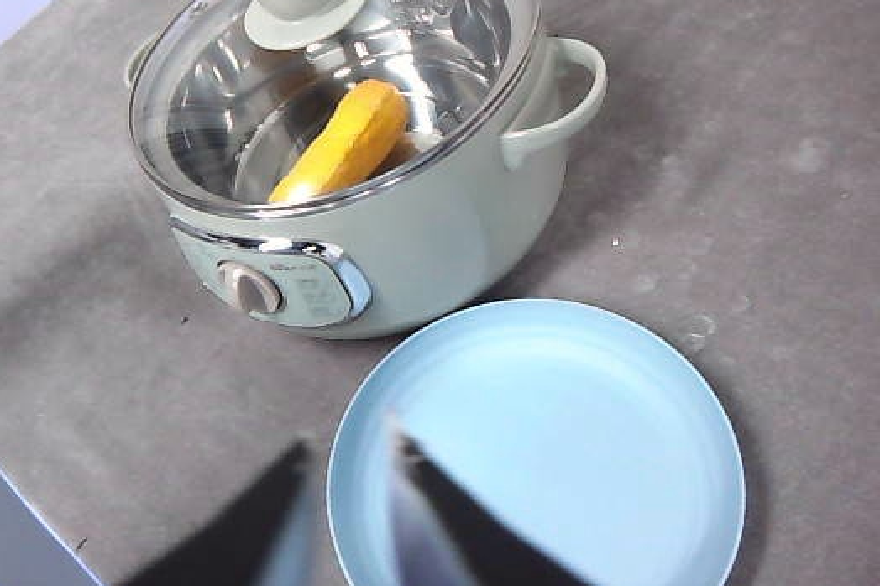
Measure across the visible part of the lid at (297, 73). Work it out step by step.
Actual size ≈ 23.4 cm
Edge pixels: (131, 124), (537, 2)
Apparent size = sqrt((537 - 131)^2 + (124 - 2)^2) = 424 px
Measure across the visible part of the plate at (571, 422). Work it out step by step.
Actual size ≈ 19.8 cm
Edge pixels: (328, 494), (733, 432)
Apparent size = sqrt((733 - 328)^2 + (494 - 432)^2) = 410 px
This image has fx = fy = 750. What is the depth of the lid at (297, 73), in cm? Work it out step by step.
Distance from the camera = focal length * actual size / apparent size = 750 * 23.4 / 424 = 41.4 cm
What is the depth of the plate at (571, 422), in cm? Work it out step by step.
Distance from the camera = focal length * actual size / apparent size = 750 * 19.8 / 410 = 36.2 cm
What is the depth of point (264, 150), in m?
0.495
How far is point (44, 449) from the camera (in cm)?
49.7
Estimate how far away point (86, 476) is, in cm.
47.6
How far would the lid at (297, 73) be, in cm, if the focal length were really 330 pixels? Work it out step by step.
Distance from the camera = focal length * actual size / apparent size = 330 * 23.4 / 424 = 18.2 cm
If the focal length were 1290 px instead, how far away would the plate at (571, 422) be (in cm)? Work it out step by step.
Distance from the camera = focal length * actual size / apparent size = 1290 * 19.8 / 410 = 62.3 cm
